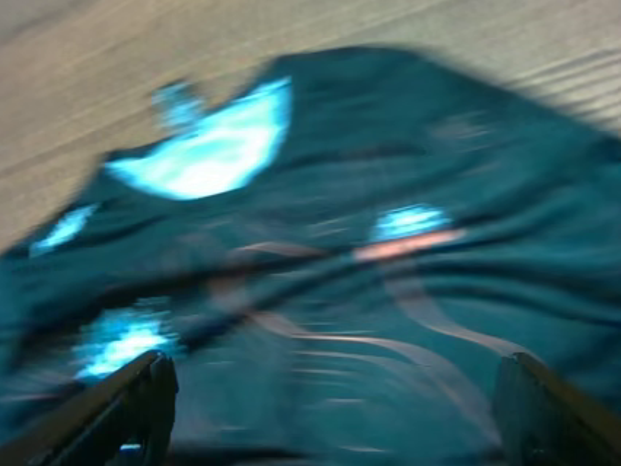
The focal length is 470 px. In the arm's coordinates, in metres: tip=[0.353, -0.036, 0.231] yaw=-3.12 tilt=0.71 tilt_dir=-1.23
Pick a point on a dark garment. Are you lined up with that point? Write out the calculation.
Dark garment: at (579, 259)
Where the gripper would land if lowered straight down: (425, 338)
Error right in the picture ≈ 0.101 m
Error up in the picture ≈ 0.052 m
Picture right, in the arm's axes = (cos(yaw), sin(yaw)) = (cos(-3.12), sin(-3.12)) = (-1.000, -0.022)
Picture up, in the arm's axes = (-sin(yaw), cos(yaw)) = (0.022, -1.000)
Move = error right × picture right + error up × picture up = 0.101 × (-1.000, -0.022) + 0.052 × (0.022, -1.000) = (-0.100, -0.054) m
Goal = tip + move = (0.353, -0.036) + (-0.100, -0.054) = (0.253, -0.090) m
Length of the move = √((-0.100)² + (-0.054)²) = 0.114 m
Lined up (within 0.02 m)? 0.114 ≥ 0.02, so no
